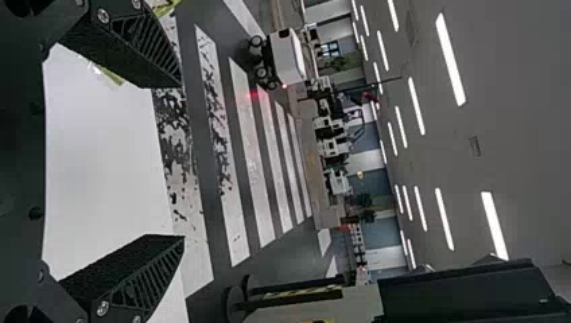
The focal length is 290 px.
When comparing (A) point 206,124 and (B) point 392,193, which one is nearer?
(A) point 206,124

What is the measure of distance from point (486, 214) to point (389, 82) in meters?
5.685

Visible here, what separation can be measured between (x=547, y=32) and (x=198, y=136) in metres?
2.767

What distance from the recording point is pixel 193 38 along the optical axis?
2.667 m

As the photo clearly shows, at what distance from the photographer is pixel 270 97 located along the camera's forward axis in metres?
4.981

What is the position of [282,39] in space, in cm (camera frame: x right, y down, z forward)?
(-11.9, -180.6, 436.5)

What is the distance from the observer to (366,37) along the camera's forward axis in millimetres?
11065

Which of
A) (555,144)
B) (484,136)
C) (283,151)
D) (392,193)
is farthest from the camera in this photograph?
(392,193)

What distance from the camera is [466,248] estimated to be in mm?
4832

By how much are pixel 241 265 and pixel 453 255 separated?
4.919 m

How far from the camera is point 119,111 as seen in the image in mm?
596

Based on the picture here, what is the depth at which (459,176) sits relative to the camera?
14.784 feet

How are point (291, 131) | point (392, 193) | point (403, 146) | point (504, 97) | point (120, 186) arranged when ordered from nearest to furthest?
1. point (120, 186)
2. point (504, 97)
3. point (291, 131)
4. point (403, 146)
5. point (392, 193)

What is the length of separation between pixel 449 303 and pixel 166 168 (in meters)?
1.751

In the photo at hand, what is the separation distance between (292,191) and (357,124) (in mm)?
9990

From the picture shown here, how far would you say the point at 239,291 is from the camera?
241.4cm

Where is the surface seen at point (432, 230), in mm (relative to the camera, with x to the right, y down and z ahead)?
(3468, 1717, 7068)

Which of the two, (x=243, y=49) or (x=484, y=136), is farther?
(x=243, y=49)

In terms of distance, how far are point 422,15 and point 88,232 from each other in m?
5.478

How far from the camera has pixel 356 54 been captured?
14667 millimetres

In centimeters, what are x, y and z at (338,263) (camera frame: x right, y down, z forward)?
(146.6, 311.1, 881.4)

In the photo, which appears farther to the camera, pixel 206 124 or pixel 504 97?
pixel 504 97

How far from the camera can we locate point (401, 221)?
1276.8cm
